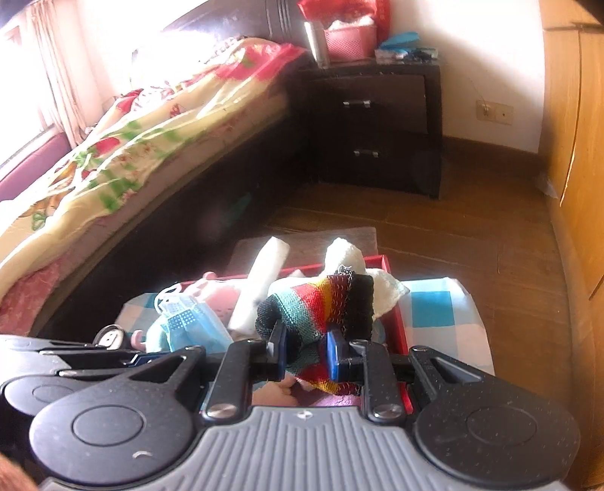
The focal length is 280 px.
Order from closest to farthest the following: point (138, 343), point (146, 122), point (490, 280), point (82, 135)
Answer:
point (138, 343) < point (490, 280) < point (146, 122) < point (82, 135)

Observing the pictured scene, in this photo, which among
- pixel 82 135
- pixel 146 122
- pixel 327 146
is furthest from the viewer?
pixel 82 135

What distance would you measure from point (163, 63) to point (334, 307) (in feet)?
6.551

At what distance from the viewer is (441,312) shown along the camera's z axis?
1.040 ft

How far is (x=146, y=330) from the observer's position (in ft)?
1.309

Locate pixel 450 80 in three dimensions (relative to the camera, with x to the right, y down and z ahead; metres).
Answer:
(0.598, -0.747, 0.863)

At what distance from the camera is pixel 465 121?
0.953m

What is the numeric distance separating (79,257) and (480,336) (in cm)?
69.6

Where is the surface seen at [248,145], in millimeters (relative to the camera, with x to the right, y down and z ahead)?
(-175, -360, 811)

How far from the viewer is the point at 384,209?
3.044ft

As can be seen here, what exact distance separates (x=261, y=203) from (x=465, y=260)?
781mm

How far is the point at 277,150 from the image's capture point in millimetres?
937

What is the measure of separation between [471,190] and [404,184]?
28.0 cm

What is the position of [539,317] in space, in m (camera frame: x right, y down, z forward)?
(0.580, 0.136, 0.505)

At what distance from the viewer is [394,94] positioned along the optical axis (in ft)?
2.345

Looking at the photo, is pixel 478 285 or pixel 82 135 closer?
pixel 478 285

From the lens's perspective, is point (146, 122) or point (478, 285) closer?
point (478, 285)

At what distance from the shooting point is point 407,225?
0.849 meters

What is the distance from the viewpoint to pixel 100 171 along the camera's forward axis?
0.483 m

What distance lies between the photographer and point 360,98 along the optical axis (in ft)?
2.553

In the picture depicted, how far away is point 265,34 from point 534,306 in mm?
1422

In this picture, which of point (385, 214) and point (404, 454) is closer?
point (404, 454)

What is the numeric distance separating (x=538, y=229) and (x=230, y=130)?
3.389 feet
